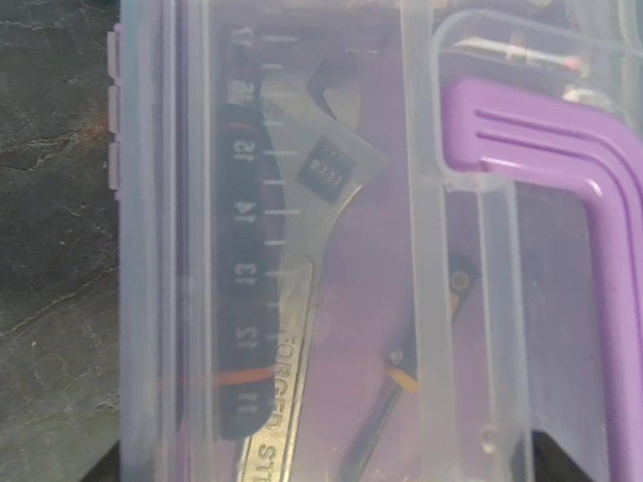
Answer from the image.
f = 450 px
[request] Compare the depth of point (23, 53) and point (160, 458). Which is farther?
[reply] point (23, 53)
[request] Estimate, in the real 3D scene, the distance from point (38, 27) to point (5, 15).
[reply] 1.4 cm
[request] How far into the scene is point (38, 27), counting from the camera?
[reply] 19.0 cm
